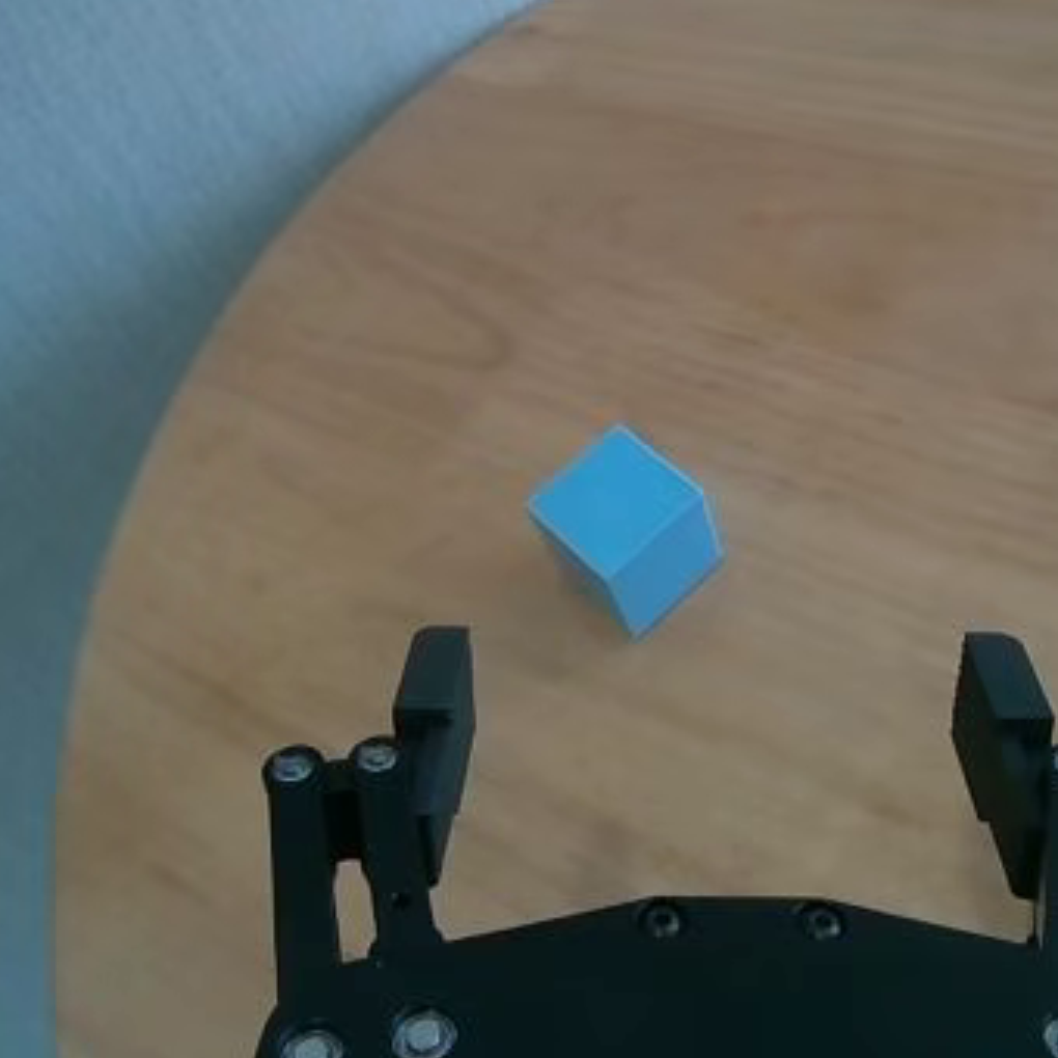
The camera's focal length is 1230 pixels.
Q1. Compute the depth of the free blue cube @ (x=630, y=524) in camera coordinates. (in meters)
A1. 0.275

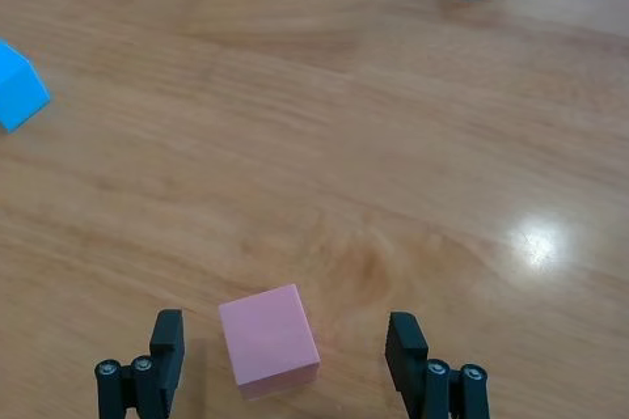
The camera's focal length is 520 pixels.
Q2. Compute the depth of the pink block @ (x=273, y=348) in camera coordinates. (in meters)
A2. 0.179

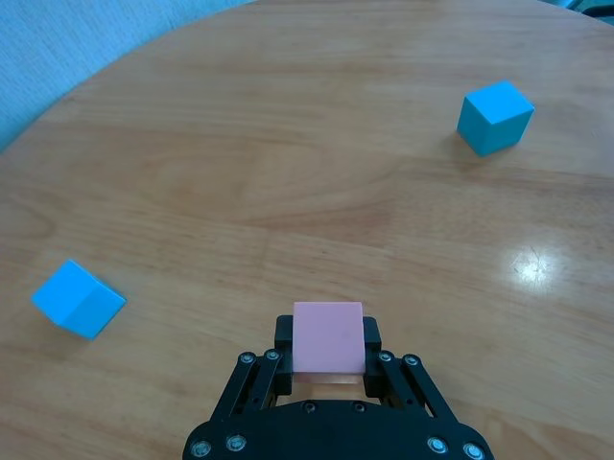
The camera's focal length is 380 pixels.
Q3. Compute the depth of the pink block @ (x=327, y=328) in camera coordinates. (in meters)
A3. 0.157

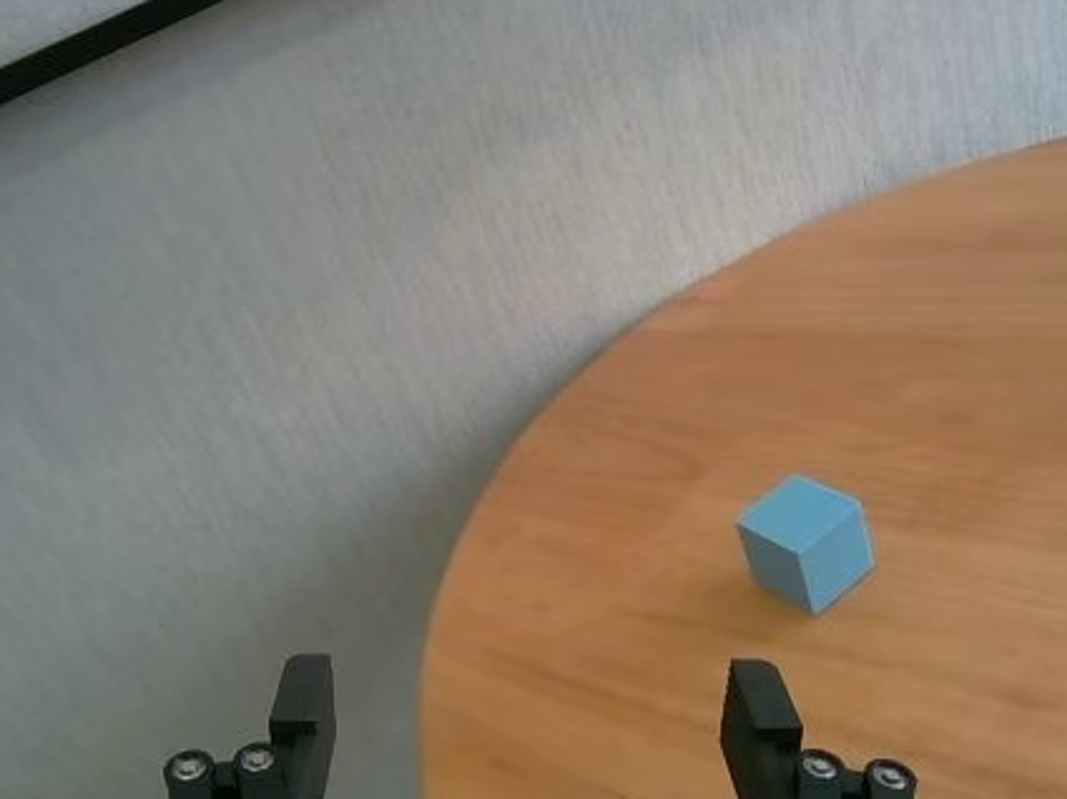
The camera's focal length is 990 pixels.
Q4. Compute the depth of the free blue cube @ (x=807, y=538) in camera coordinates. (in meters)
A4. 0.326

